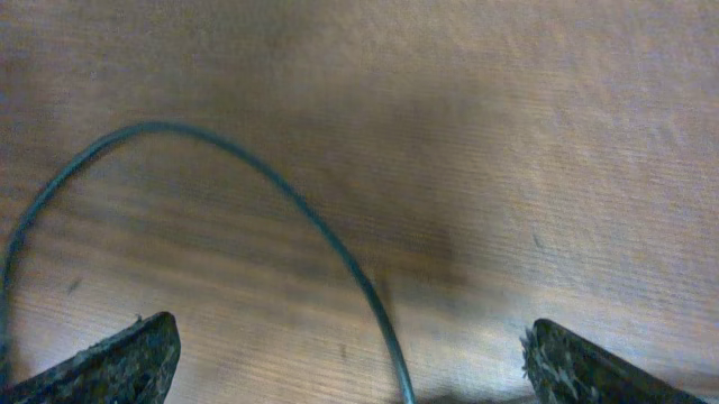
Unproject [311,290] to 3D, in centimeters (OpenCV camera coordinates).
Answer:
(-1.8, 3.5, 14.4)

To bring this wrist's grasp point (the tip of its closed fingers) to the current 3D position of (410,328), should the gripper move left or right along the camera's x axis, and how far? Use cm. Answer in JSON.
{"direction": "right", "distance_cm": 2.1}

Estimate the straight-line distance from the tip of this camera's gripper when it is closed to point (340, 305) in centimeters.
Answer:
4.7

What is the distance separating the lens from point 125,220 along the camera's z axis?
16.0 centimetres

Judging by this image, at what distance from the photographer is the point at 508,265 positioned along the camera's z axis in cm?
13.3

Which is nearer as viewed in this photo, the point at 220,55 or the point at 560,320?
the point at 560,320

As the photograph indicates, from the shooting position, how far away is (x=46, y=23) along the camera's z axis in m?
0.181

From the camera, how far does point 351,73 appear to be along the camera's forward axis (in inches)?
5.97

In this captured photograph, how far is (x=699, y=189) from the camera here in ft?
0.414

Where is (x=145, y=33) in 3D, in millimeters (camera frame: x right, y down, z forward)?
(-99, -79, 170)

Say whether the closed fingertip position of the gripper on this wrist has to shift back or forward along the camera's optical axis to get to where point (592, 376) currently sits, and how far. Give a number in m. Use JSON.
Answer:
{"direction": "back", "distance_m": 0.025}

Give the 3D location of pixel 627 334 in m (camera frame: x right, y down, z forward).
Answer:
(0.093, 0.046, 0.124)

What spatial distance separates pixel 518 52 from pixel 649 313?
105mm

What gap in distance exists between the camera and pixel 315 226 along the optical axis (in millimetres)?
146

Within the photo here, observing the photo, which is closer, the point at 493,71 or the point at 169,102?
the point at 493,71

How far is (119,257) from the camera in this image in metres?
0.159

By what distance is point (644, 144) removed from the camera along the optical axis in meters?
0.131

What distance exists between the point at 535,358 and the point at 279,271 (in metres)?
0.095

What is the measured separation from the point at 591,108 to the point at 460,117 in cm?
4.8

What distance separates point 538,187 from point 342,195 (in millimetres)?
74

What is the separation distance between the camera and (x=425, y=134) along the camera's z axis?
0.472 ft

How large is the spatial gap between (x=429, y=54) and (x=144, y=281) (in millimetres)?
153

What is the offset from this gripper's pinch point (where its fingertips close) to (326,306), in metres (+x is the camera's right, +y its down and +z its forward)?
(-0.011, 0.007, 0.047)

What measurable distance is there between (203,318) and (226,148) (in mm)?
72
